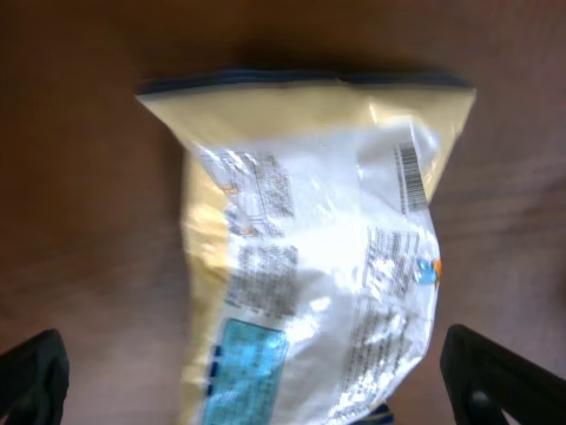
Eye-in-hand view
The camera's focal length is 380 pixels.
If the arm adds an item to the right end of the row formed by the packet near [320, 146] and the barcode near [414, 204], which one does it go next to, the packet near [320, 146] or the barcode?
The barcode.
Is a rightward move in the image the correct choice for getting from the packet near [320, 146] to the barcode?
Yes.
